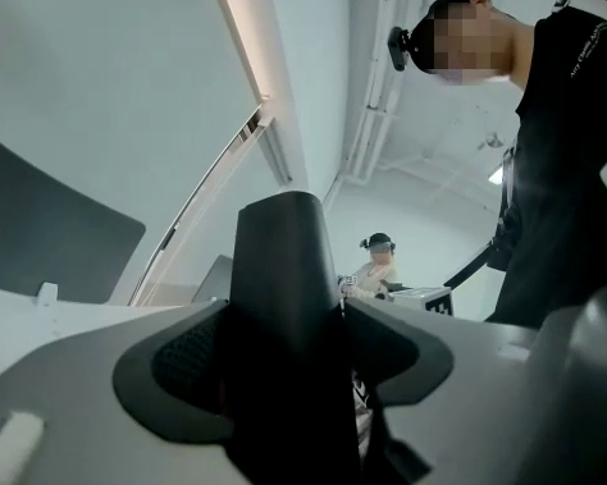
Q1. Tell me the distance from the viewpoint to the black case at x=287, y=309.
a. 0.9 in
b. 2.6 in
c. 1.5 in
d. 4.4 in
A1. d

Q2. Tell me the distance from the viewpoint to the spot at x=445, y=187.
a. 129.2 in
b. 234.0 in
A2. a

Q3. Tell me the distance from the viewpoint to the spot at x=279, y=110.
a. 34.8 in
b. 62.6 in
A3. a

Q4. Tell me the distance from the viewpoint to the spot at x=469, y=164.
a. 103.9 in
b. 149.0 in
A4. a

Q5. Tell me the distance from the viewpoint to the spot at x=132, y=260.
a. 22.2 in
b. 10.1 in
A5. a

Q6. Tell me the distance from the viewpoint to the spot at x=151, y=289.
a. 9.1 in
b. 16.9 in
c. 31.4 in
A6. c

